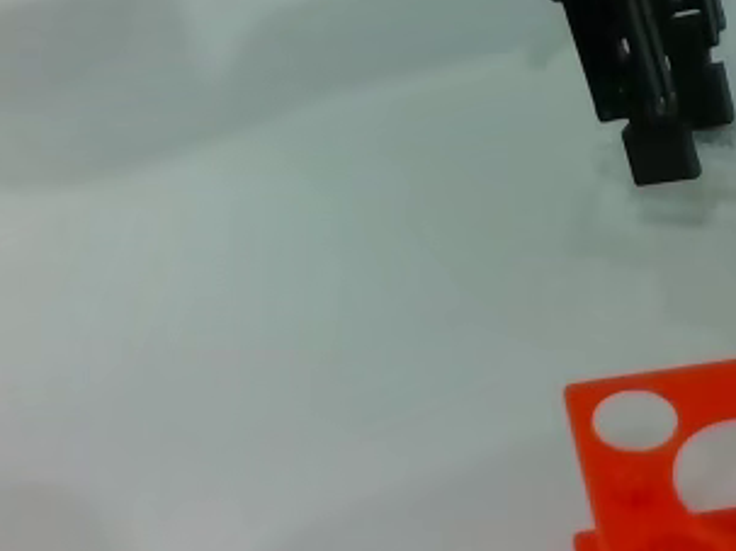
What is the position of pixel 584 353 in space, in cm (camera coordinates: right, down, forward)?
(5.7, 2.1, 38.9)

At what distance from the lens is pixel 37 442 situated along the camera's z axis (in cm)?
38.9

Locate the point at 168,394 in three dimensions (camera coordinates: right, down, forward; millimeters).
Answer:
(-51, 31, 396)

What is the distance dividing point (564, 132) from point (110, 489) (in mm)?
180

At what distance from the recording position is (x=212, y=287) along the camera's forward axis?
0.426m

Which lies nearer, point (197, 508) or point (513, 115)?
point (197, 508)

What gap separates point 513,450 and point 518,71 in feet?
0.544

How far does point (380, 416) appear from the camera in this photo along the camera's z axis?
0.381m

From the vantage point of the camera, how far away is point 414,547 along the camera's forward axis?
1.147 feet

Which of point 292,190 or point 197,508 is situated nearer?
point 197,508

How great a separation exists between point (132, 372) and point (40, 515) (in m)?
0.048

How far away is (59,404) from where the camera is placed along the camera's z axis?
1.309 feet

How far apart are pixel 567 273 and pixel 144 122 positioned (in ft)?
0.519

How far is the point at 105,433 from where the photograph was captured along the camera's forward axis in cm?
38.9

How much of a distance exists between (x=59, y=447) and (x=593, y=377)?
0.137m

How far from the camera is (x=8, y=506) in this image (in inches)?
14.78

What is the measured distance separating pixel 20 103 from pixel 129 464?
0.173 metres

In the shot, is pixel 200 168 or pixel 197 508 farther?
pixel 200 168

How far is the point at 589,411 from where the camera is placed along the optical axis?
28.5 cm

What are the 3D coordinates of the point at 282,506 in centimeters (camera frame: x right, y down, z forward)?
(-2.0, 5.5, 36.4)

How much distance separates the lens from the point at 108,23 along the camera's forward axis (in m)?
0.538
